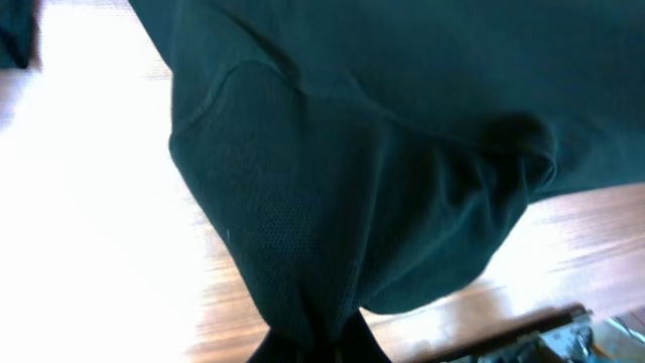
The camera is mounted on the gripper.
The camera sees the point at (147, 284) at a depth of 309 mm.
Out of the point at (71, 224) and the point at (616, 264), closest to the camera is the point at (71, 224).
The photo places the point at (29, 243) at a depth of 267 mm.
From where the picture was taken, the point at (83, 85) is about 246 mm away.
The camera is separated from the point at (82, 259) by 283 mm.
distance from the point at (147, 284) to the point at (29, 243) is roughly 98 mm
By my estimate, the point at (139, 118) is 264 mm from the camera.
